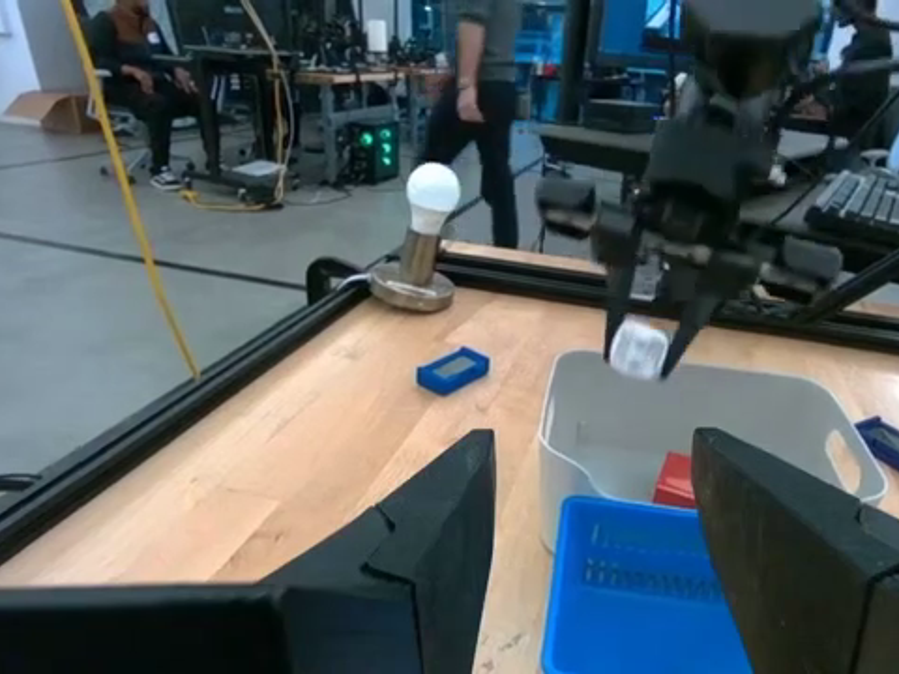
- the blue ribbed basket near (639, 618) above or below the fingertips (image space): below
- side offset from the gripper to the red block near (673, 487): right 3.2 inches
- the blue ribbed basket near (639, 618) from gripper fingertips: 10.3 inches
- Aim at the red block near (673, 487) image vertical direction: down
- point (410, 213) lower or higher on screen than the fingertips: higher
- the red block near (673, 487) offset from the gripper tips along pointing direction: 9.7 inches
